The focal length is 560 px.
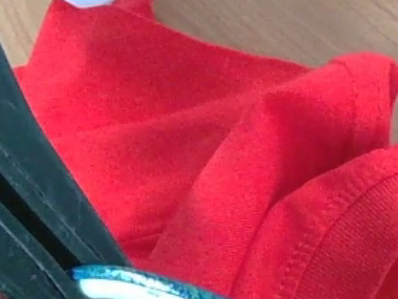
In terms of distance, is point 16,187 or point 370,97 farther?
point 370,97

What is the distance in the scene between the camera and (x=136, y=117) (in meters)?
0.22

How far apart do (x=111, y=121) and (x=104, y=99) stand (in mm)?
11

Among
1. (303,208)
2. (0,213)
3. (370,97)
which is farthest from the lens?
(370,97)

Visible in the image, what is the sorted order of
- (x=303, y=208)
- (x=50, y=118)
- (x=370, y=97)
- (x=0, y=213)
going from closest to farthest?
(x=0, y=213) < (x=303, y=208) < (x=370, y=97) < (x=50, y=118)

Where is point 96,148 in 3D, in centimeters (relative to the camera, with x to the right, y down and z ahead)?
(-3.7, 0.0, 20.5)

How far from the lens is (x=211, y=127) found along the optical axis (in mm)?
207

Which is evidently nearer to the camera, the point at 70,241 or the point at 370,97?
the point at 70,241

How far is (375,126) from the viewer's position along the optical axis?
0.16 meters

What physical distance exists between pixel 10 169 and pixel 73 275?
1.8cm

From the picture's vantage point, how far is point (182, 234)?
0.13m

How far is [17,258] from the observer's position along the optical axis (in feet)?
0.27

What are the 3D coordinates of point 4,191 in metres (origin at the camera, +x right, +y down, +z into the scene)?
(-0.028, 0.006, 0.081)

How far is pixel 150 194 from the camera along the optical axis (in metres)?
0.19

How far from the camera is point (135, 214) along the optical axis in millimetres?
184

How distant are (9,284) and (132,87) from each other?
15.5 cm

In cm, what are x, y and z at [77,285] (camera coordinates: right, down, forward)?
(-1.9, 2.1, 8.5)

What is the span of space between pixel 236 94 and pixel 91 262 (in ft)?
0.46

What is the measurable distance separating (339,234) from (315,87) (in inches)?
1.64

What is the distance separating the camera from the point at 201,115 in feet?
0.69

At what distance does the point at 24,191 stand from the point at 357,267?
0.273 feet

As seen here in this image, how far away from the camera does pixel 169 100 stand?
225 millimetres

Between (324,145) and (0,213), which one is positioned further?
(324,145)
